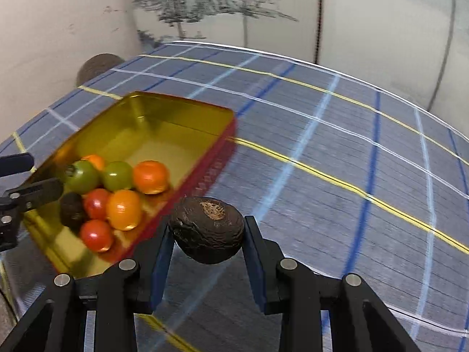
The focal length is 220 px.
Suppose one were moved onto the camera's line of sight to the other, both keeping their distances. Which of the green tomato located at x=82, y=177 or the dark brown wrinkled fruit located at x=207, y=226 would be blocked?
the green tomato
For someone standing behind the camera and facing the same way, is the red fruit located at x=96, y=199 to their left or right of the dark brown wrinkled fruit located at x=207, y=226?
left
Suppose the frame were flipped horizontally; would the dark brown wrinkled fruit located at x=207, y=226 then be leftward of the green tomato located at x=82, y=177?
yes
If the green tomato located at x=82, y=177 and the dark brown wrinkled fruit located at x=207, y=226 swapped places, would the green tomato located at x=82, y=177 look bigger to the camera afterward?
yes
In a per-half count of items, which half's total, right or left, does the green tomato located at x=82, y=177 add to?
left
